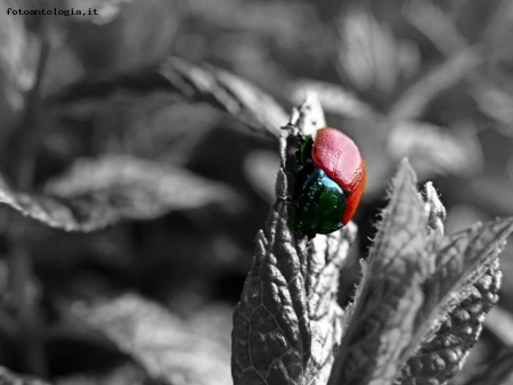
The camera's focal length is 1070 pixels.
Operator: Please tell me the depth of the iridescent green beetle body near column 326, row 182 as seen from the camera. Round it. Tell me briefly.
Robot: 9 cm.
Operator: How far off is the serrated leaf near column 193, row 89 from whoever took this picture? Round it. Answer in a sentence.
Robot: That's 11 cm.
